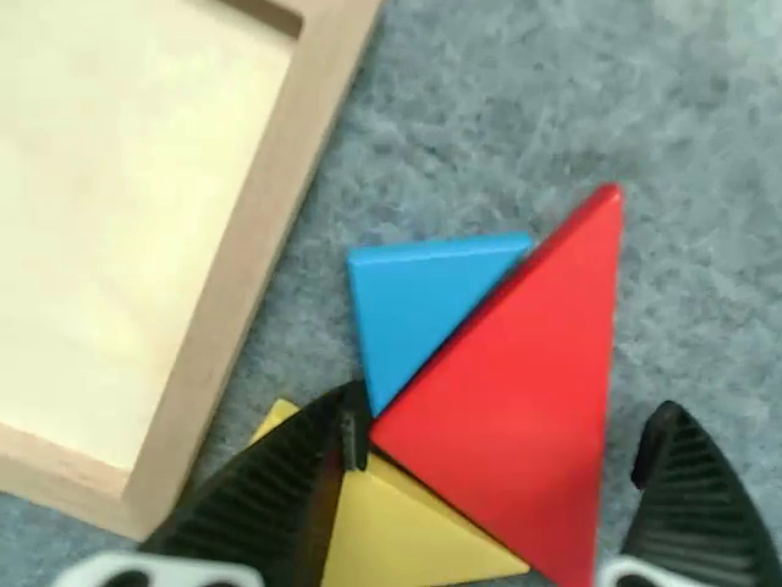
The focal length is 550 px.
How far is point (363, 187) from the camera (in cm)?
10.7
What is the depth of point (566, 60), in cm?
10.0
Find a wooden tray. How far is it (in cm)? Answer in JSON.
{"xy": [148, 210], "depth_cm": 10.5}
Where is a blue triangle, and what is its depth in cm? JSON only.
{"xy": [413, 290], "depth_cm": 10.4}
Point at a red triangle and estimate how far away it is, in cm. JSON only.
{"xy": [497, 424], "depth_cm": 11.1}
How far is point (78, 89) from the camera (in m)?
0.10
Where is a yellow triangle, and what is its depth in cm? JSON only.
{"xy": [397, 537], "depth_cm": 12.1}
